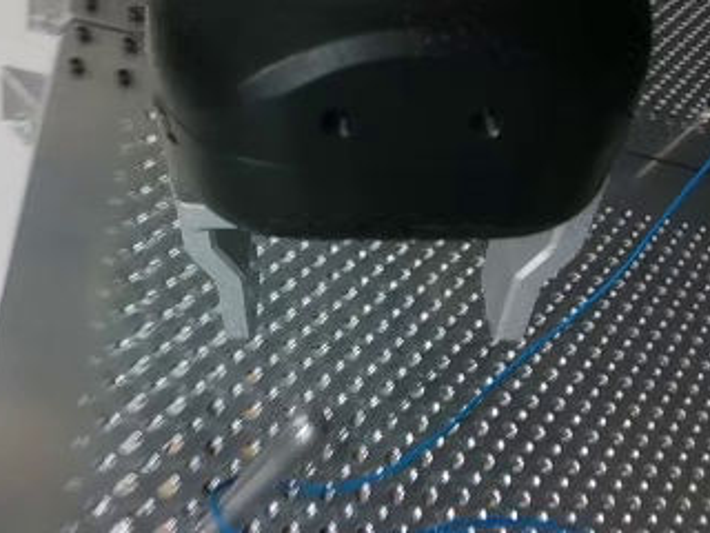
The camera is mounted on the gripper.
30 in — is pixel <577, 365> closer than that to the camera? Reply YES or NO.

YES

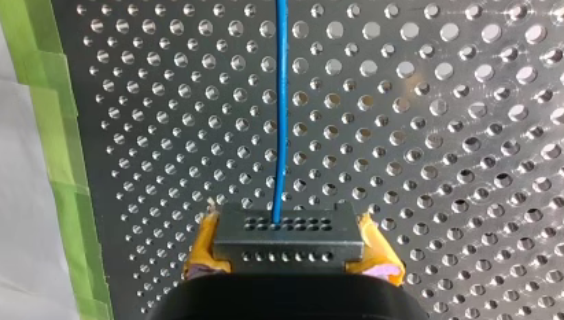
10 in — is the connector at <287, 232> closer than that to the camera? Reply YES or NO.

YES

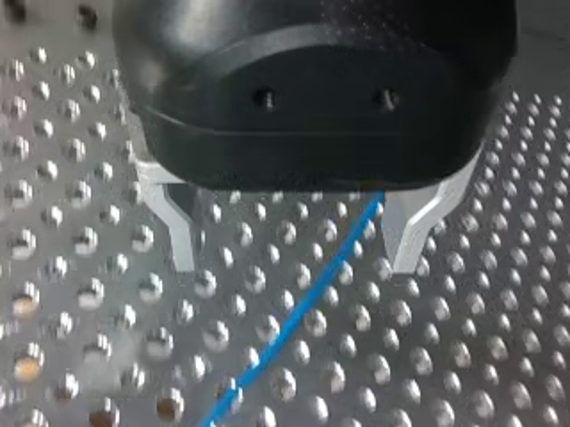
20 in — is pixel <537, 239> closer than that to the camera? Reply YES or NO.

YES

